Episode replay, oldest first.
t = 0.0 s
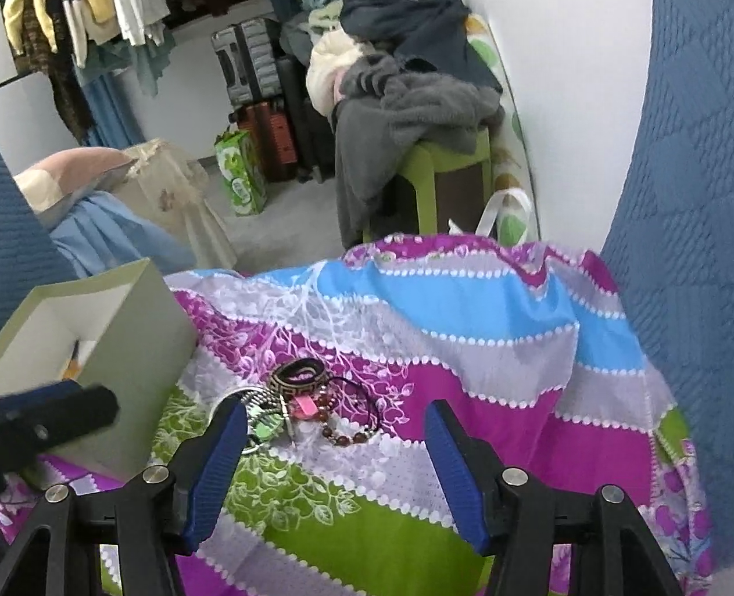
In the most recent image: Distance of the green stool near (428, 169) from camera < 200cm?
yes
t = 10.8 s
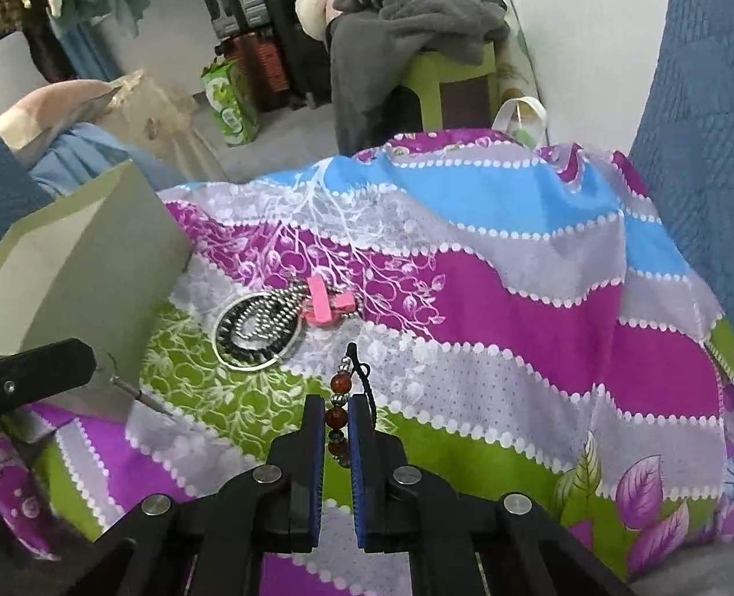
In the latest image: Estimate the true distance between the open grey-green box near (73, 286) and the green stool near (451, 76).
64.1cm
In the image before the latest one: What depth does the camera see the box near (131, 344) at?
24.2cm
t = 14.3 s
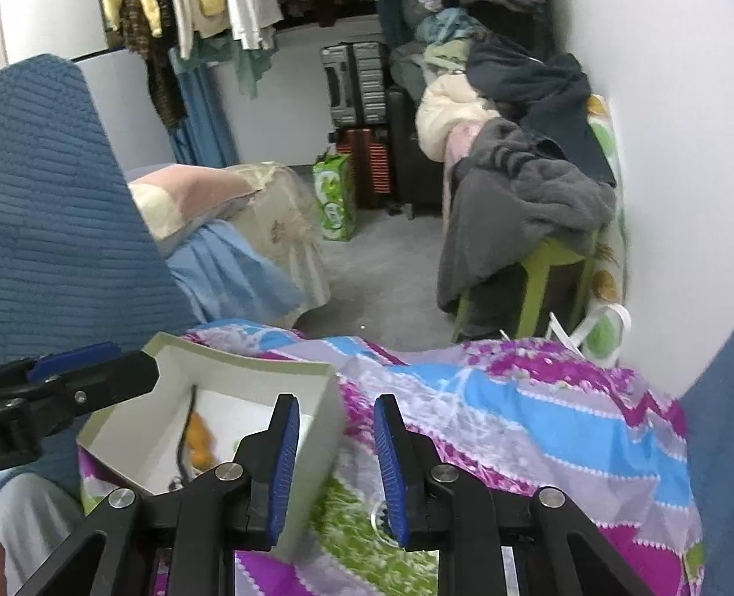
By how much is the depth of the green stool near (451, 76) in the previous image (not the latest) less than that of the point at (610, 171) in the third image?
14.1cm
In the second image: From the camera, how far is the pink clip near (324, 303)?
23.0cm
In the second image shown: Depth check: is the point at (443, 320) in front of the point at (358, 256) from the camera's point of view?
yes
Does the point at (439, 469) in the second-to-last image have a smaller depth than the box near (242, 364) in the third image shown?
yes
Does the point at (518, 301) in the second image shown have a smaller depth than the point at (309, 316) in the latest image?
yes
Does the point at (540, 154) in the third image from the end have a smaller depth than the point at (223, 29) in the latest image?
yes
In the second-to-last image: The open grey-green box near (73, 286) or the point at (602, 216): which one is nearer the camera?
the open grey-green box near (73, 286)
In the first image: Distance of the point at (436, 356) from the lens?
27.3cm
